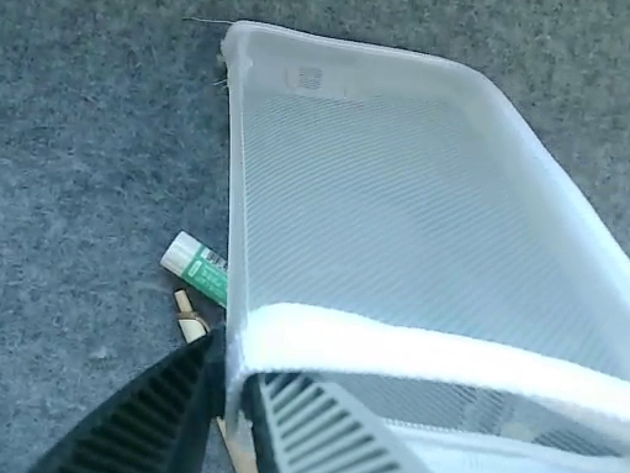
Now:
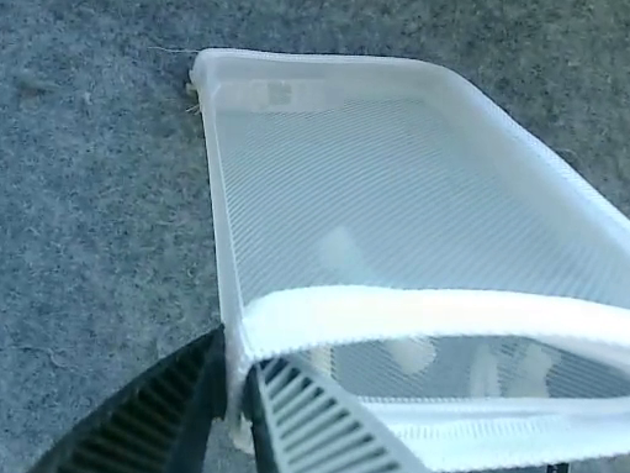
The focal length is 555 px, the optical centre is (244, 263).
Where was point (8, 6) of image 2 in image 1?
out of view
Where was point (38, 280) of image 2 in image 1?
out of view
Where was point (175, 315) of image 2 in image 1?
[55, 368]
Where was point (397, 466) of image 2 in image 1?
on the gripper
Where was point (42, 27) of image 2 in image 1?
out of view
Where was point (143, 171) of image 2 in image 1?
out of view
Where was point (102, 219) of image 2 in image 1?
out of view
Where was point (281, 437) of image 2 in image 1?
on the gripper
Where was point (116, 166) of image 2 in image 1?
out of view
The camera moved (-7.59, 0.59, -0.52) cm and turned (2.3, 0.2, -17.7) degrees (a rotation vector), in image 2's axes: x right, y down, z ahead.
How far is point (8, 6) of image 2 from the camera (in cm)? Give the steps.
Same point in image 1: out of view, so can't triangulate
Depth ≈ 29.0 cm
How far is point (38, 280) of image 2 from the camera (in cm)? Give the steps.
Same point in image 1: out of view, so can't triangulate
Depth ≈ 28.9 cm
